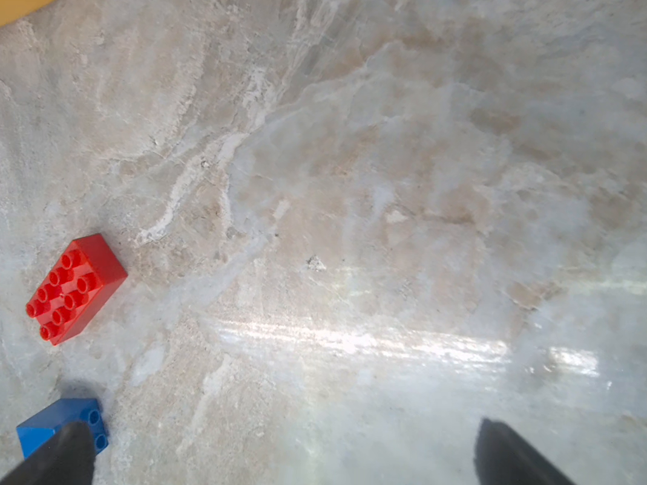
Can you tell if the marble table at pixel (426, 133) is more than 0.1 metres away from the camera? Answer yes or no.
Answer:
Yes
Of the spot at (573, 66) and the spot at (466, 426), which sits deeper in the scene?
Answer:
The spot at (466, 426)
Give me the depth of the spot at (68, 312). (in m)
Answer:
0.232 metres
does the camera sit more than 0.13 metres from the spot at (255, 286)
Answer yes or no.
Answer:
Yes
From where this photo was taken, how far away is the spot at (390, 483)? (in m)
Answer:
0.204 metres
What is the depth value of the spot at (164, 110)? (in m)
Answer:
0.204 metres
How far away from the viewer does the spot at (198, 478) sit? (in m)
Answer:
0.246 metres
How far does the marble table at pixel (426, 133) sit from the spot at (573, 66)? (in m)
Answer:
0.052 metres
